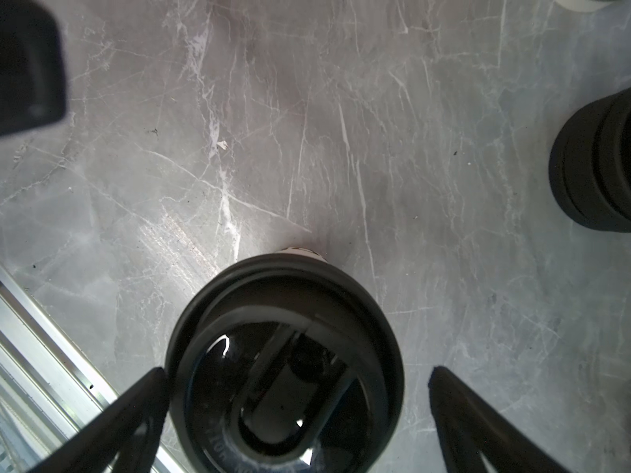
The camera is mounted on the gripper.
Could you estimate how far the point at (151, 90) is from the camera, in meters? Maybe 0.190 m.
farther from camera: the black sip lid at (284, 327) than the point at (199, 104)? no
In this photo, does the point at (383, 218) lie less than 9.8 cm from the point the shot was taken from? no
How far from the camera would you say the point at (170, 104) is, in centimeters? 19.1 cm or so.
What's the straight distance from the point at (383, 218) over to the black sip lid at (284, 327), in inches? It comes to 5.6 in.
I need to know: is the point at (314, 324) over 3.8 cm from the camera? yes
